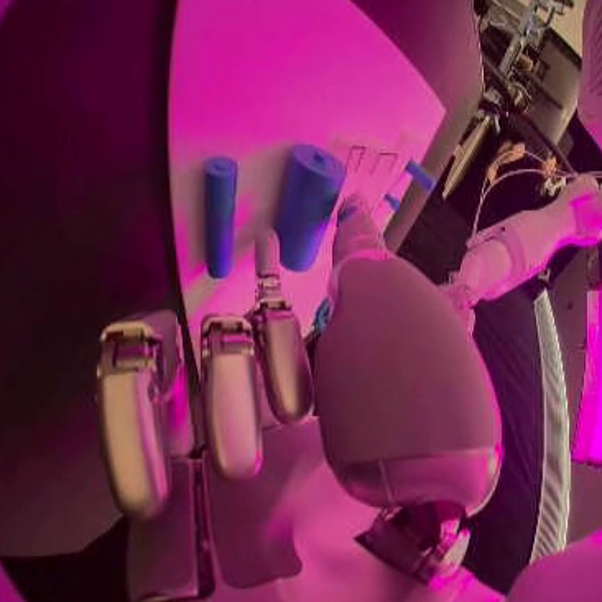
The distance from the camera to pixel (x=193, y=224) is 4 in.
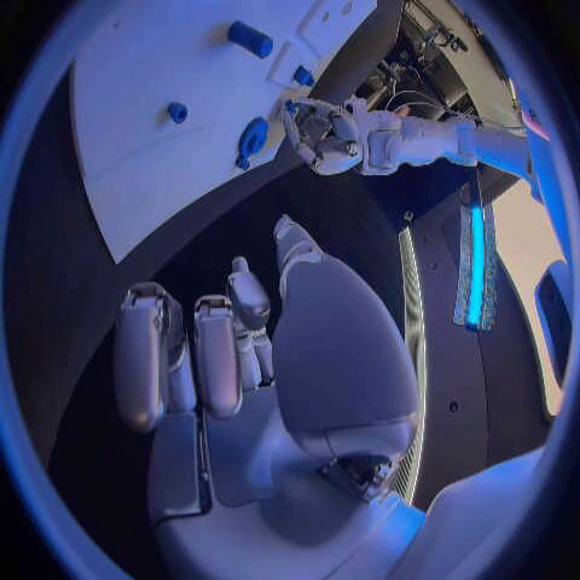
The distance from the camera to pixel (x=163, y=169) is 5 in.
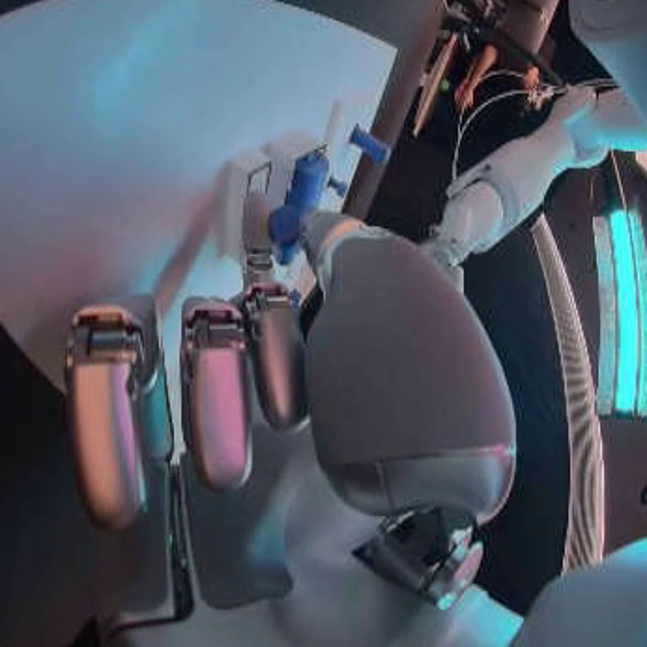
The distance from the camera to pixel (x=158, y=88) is 2 in.
